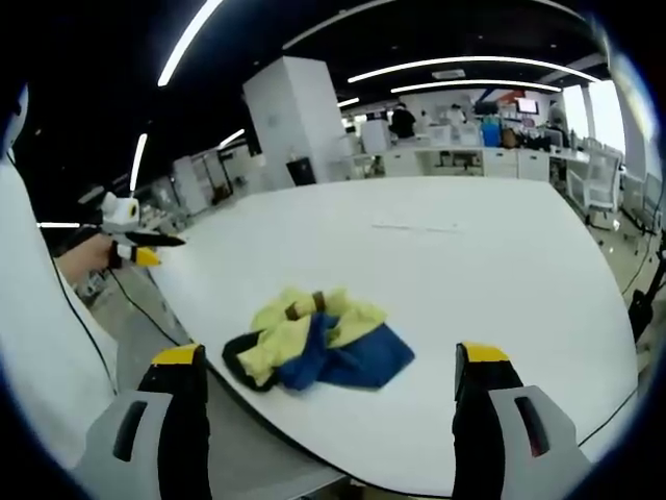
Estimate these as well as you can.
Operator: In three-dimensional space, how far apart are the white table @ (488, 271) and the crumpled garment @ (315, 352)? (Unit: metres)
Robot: Roughly 0.360 m.
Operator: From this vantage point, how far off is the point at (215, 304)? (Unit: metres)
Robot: About 0.513 m from the camera.
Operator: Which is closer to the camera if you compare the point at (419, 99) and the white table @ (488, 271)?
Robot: The white table @ (488, 271) is in front.
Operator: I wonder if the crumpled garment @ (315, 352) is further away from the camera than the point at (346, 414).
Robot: yes
